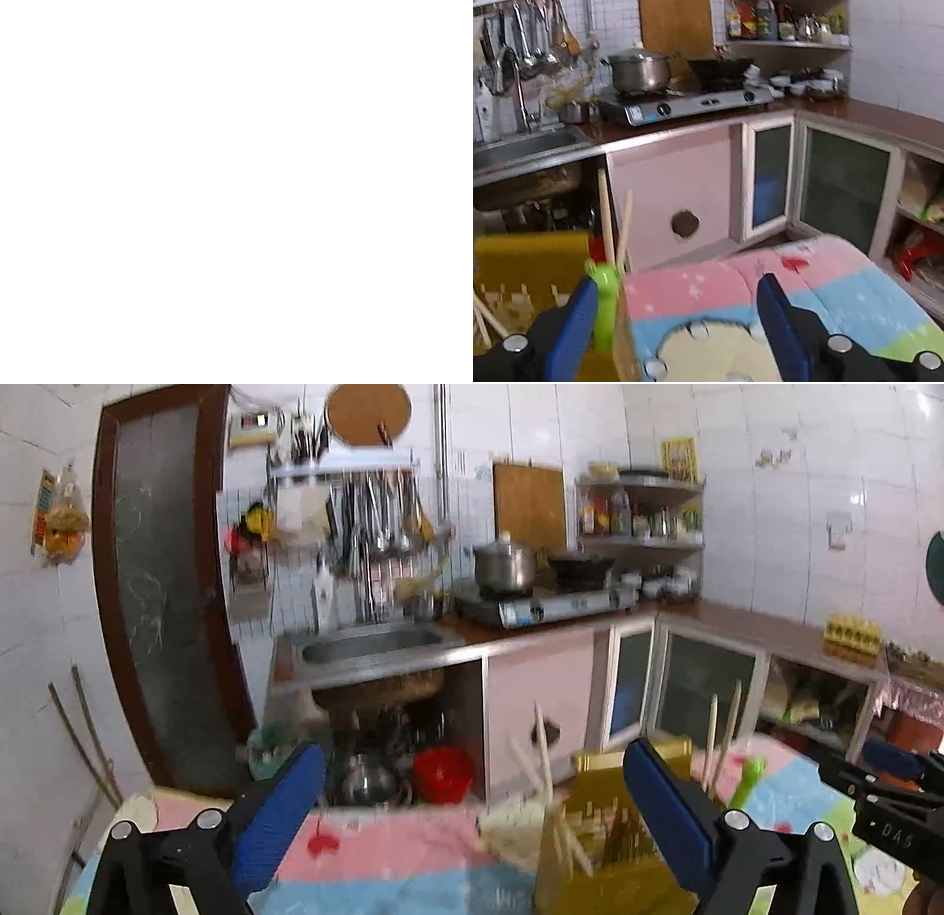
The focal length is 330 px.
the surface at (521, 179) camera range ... 0.96 meters
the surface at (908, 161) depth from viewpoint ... 1.12 meters
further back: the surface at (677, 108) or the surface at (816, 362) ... The surface at (677, 108)
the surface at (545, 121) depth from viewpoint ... 1.34 meters
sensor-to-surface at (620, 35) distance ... 1.46 meters
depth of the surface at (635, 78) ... 1.21 meters
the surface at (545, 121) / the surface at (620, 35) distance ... 0.56 meters
